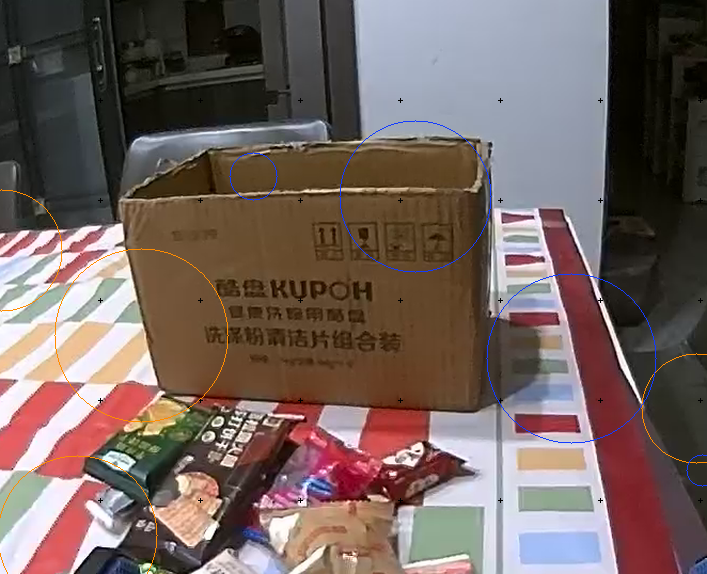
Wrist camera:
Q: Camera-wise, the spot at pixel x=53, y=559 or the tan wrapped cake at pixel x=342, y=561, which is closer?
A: The tan wrapped cake at pixel x=342, y=561 sits closer.
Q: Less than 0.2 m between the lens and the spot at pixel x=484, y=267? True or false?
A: False
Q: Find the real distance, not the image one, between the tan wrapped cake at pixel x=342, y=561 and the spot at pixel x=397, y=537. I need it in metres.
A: Estimated: 0.067 m.
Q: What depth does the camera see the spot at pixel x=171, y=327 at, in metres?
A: I'd estimate 0.438 m.
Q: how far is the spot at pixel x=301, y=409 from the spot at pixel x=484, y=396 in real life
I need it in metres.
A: About 0.123 m, straight-line.
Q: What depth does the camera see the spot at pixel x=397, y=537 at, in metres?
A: Its depth is about 0.316 m.
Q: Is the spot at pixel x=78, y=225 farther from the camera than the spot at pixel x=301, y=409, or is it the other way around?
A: the spot at pixel x=78, y=225
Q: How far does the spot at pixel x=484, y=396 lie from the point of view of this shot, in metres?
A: Around 0.430 m.
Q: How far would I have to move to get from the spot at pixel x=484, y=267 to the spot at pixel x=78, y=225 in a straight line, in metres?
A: Straight line: 1.883 m.
